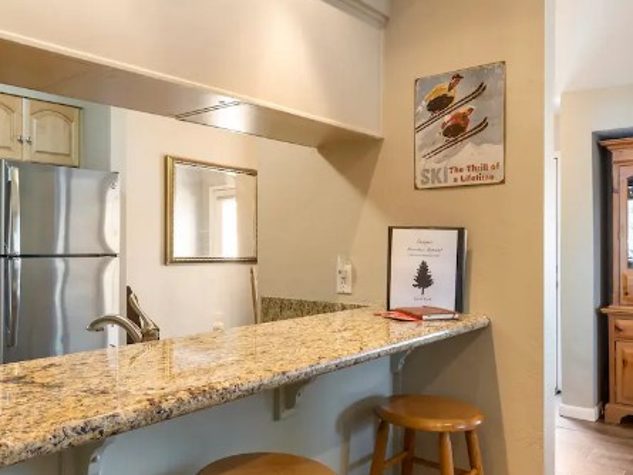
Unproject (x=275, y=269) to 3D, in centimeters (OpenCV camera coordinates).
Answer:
(-19, 13, 244)

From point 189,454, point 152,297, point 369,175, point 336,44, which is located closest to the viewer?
point 189,454

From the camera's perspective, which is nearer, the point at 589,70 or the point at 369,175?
the point at 369,175

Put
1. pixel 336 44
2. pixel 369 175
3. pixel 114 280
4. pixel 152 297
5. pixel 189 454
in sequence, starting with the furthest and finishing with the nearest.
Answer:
1. pixel 152 297
2. pixel 114 280
3. pixel 369 175
4. pixel 336 44
5. pixel 189 454

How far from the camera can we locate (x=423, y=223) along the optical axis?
2.06 m

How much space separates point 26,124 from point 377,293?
7.19 feet

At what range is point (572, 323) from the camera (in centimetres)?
429

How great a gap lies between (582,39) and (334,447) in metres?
2.90

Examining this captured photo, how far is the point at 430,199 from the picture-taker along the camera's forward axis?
6.69 feet

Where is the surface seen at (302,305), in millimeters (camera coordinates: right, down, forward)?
(-70, 270, 2327)

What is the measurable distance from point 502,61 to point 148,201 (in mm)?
2469

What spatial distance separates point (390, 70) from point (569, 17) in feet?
5.71

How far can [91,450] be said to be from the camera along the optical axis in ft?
3.51

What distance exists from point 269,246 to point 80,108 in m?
1.69

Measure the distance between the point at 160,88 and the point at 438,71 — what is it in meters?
1.10

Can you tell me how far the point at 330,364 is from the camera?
123 centimetres

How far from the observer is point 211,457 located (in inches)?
57.0

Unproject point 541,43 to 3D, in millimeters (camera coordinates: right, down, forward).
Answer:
(658, -585, 1831)

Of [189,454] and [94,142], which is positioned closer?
[189,454]

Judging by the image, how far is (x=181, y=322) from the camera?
3.87 m

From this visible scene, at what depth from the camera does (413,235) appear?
2058 mm

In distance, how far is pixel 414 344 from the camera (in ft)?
5.00

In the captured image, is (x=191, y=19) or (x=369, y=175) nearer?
(x=191, y=19)
